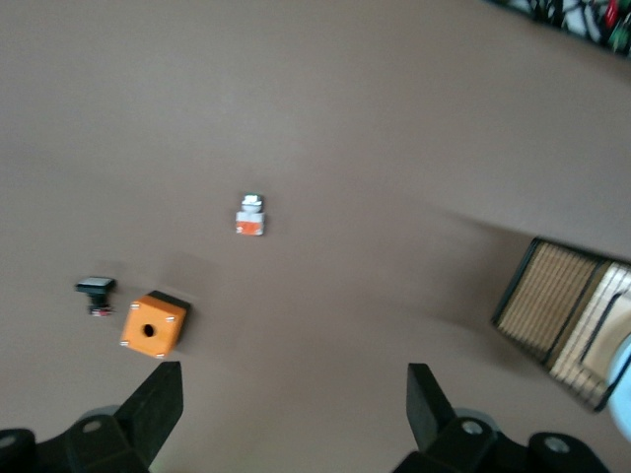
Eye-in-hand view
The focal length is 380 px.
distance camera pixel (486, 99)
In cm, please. 57.1
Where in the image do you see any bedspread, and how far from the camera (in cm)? no bedspread in this image
